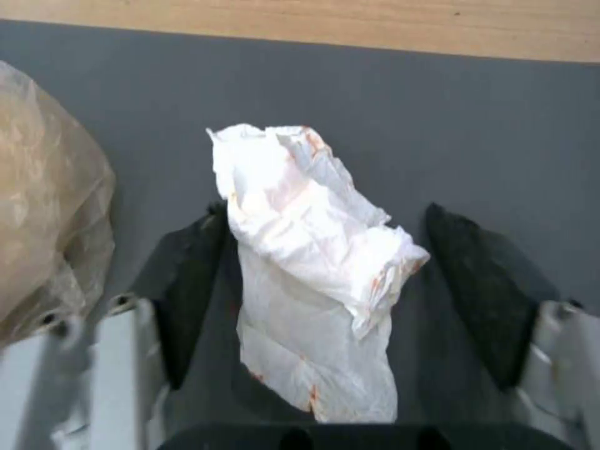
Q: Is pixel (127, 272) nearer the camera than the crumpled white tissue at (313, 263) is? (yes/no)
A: No.
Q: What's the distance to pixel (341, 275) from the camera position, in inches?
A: Approx. 3.8 in.
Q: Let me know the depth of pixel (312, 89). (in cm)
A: Approx. 17.2 cm.
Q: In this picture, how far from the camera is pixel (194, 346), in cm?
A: Approx. 9.7 cm.
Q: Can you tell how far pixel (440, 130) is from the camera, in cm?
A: Approx. 16.0 cm.
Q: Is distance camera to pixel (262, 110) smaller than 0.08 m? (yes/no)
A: No.
